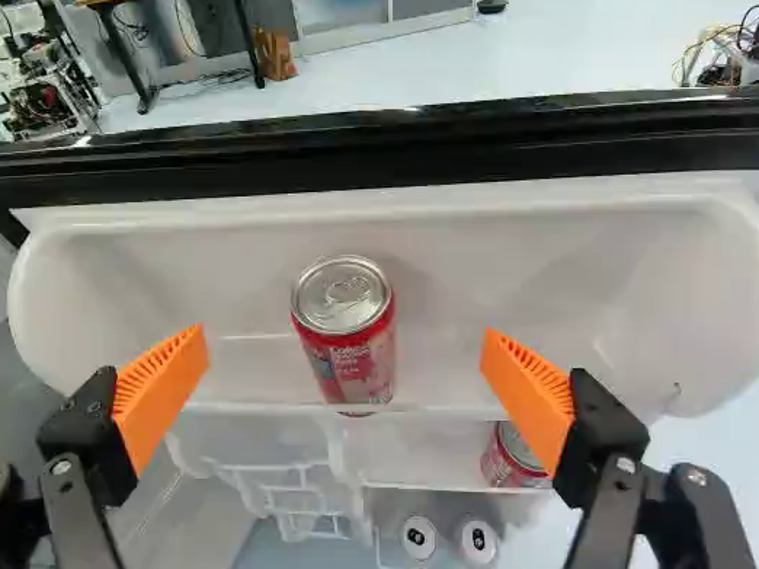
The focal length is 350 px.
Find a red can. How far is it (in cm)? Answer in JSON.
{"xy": [348, 338], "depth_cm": 16.9}
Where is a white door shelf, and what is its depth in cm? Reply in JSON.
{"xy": [160, 264], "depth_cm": 23.6}
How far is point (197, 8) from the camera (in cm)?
246.9
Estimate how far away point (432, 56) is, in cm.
267.7
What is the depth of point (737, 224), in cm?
15.0
